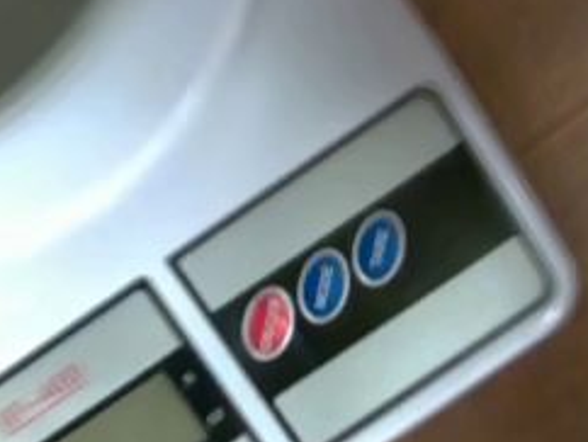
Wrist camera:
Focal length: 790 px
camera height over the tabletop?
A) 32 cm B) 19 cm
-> B
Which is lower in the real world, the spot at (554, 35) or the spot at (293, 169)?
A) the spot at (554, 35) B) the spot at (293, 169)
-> A
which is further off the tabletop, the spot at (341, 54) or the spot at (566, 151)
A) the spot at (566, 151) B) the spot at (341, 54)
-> B
